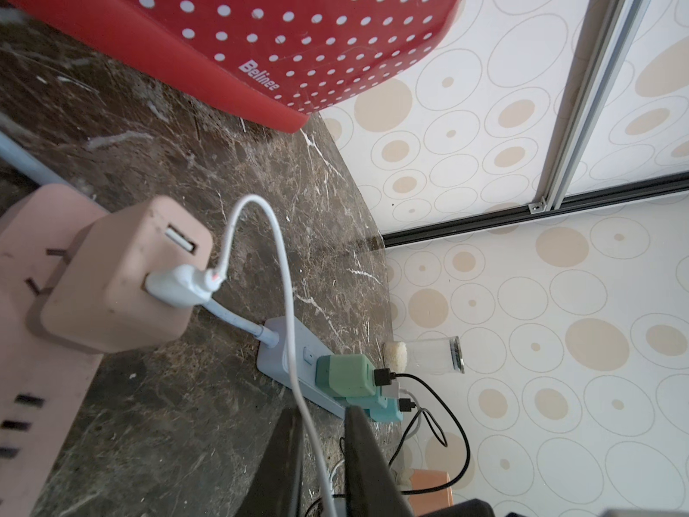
Input: Range to pixel (x=456, y=498)?
[A] 664 mm
[B] 1355 mm
Output: [A]
Input: Between pixel (x=239, y=219) and pixel (x=429, y=310), how much farther out is the latter?
[A] 275 mm
[B] 593 mm
Output: [B]
Input: Looking at this photo, what's the depth of pixel (x=35, y=382)?
[A] 44 mm
[B] 157 mm
[C] 83 mm
[D] 23 mm
Output: [C]
Input: For this image, is the camera closer to pixel (x=54, y=132) or not, when compared with pixel (x=38, y=201)?
[A] No
[B] Yes
Output: [A]
